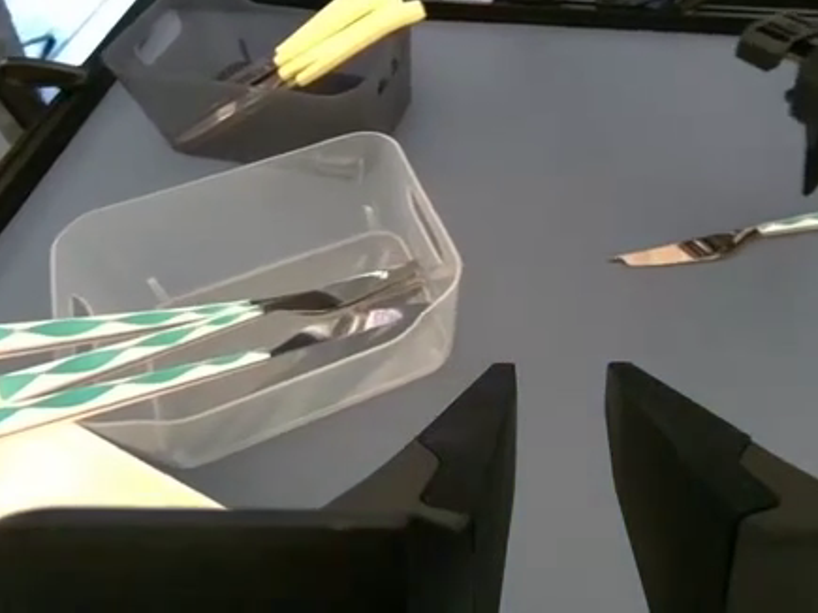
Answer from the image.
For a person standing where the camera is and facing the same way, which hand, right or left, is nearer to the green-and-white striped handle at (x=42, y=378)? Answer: Left
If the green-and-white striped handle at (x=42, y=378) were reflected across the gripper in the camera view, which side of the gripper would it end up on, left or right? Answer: Right
